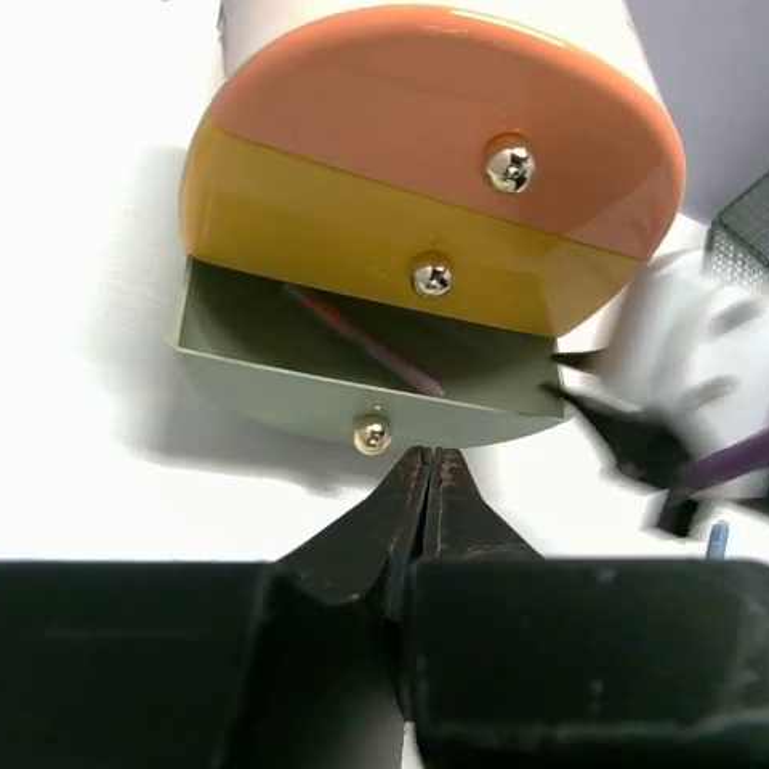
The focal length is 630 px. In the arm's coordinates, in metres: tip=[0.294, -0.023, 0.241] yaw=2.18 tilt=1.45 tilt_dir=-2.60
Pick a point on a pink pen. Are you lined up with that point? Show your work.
Pink pen: at (401, 366)
Spot straight below the gripper: (240, 627)
Offset right in the image: about 0.052 m
Offset up in the image: about 0.133 m
Image right, in the arm's axes = (cos(yaw), sin(yaw)) = (cos(2.18), sin(2.18)) = (-0.572, 0.820)
Image up, in the arm's axes = (-sin(yaw), cos(yaw)) = (-0.820, -0.572)
Move = offset right * image right + offset up * image up = 0.052 * (-0.572, 0.820) + 0.133 * (-0.820, -0.572) = (-0.139, -0.033) m
Target = tip + move = (0.294, -0.023) + (-0.139, -0.033) = (0.155, -0.056) m
Length of the move = sqrt((-0.139)^2 + (-0.033)^2) = 0.143 m
Lined up (within 0.02 m)? 0.143 >= 0.02, so no
